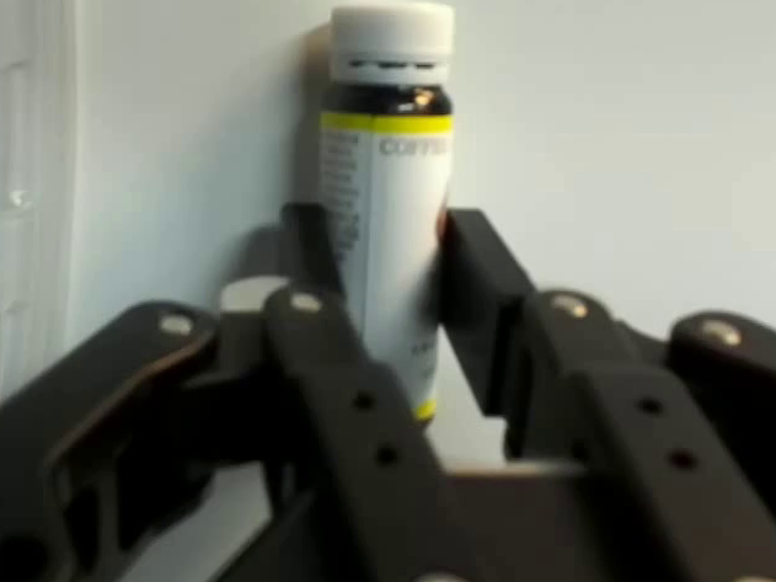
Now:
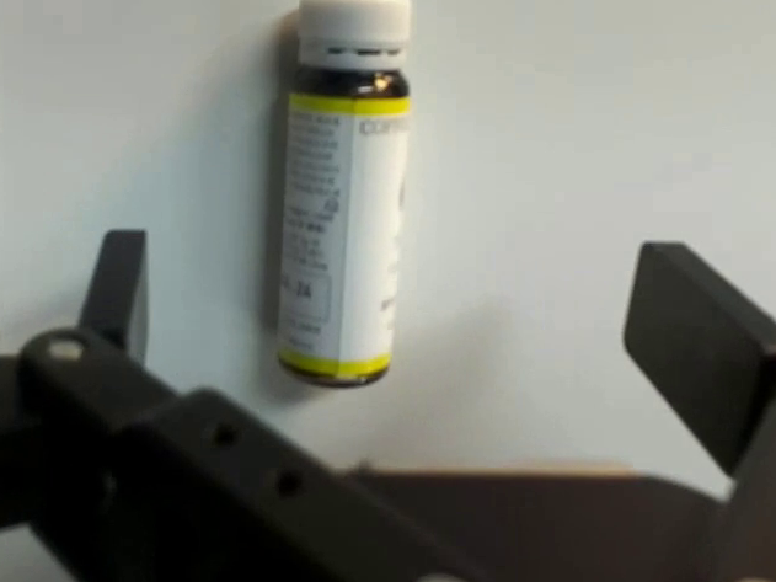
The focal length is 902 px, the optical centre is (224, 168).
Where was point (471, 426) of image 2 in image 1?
hidden
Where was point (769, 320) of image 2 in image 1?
on the gripper
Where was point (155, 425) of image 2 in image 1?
on the gripper
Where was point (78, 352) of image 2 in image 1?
on the gripper
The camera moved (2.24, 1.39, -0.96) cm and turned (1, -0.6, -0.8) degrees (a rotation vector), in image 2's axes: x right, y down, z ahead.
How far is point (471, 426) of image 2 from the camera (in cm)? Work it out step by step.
Same point in image 1: hidden, so can't triangulate
Depth by eye ≈ 22.0 cm
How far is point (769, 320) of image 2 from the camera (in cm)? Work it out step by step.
Same point in image 1: it moves with the camera, so can't triangulate
Depth by eye ≈ 12.9 cm
